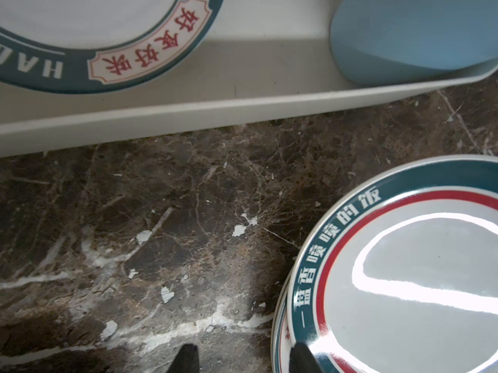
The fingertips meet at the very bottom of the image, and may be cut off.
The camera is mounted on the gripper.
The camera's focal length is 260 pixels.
<question>After going 5.4 in forward, am I still short of the green-rimmed plate at pixel (x=438, y=293)?</question>
<answer>no</answer>
<question>Should the jaws be shifted right to match up with the green-rimmed plate at pixel (x=438, y=293)?</question>
<answer>yes</answer>
